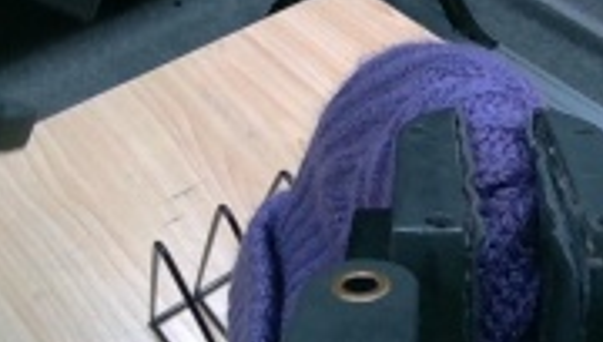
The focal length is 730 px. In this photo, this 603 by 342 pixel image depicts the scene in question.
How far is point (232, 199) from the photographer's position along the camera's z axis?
572 mm

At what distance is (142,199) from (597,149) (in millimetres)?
518

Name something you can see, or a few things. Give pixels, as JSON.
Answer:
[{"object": "beanie", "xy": [396, 125]}]

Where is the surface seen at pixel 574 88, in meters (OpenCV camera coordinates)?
(0.589, -0.176, 1.493)

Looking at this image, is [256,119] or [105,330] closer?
[105,330]

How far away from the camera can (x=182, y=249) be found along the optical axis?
54.5cm

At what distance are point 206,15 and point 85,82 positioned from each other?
324 mm

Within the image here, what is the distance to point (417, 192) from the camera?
0.272 ft

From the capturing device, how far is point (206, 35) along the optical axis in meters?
1.731

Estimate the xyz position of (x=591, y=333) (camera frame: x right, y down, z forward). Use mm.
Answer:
(31, 17, 74)

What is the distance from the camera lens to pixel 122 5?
1794 mm

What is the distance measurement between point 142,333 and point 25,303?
87mm

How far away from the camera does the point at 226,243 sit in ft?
1.779

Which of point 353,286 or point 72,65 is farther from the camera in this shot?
point 72,65

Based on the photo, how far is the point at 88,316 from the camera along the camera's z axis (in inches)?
20.38

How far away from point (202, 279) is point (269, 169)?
0.350ft

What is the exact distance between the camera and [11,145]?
282 millimetres

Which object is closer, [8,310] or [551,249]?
[551,249]
